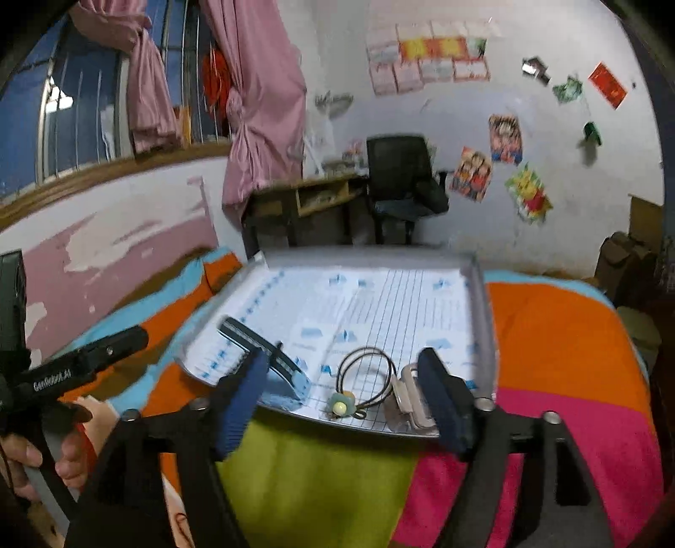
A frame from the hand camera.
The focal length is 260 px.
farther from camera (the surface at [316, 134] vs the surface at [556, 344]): The surface at [316, 134]
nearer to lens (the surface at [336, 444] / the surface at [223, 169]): The surface at [336, 444]
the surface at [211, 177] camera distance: 106.1 centimetres
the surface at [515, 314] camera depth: 25.8 centimetres
